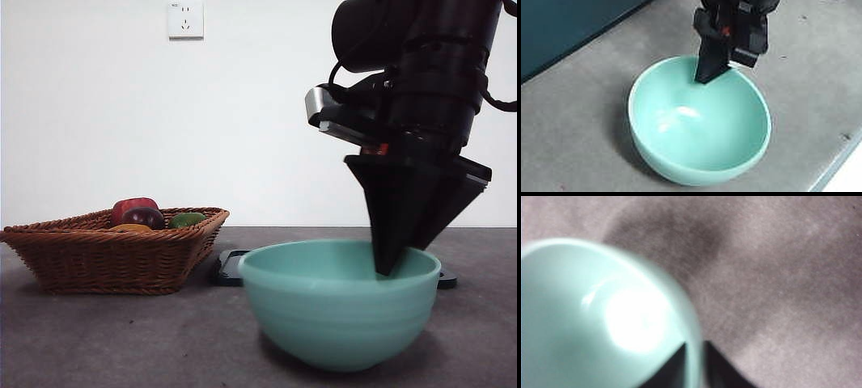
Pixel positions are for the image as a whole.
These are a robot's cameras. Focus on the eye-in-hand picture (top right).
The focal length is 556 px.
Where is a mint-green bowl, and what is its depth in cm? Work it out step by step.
Position in the image: (700, 121)
Edge pixels: (679, 56), (718, 183)
Size in pixels = √((718 − 679)² + (183 − 56)²) = 133 px
Real size ≈ 11.6 cm
Depth = focal length × real size ÷ size in pixels = 556 × 11.6 ÷ 133 = 48.5 cm
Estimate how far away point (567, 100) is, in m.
0.51
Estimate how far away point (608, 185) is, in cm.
46.9
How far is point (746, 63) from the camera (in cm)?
45.0
